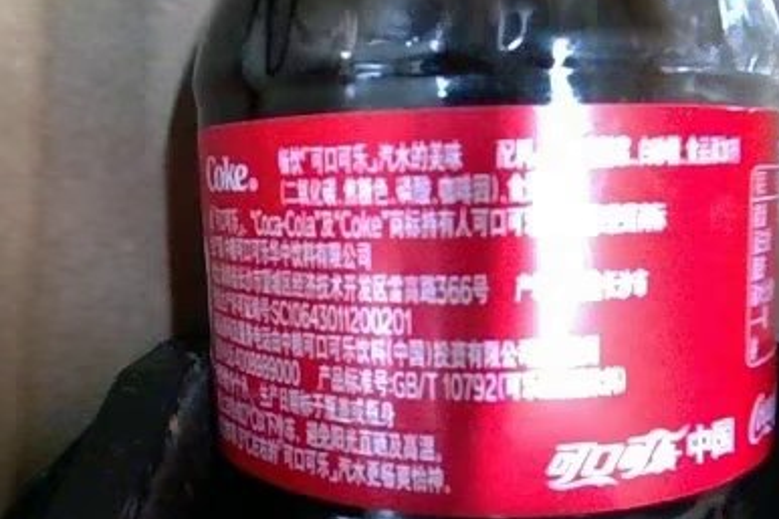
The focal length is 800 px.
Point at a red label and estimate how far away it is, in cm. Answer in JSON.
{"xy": [487, 309], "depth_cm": 6.1}
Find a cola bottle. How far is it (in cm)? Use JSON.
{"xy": [491, 67], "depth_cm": 6.1}
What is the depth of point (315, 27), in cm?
6.7
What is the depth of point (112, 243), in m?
0.079
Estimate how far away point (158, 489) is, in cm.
6.6
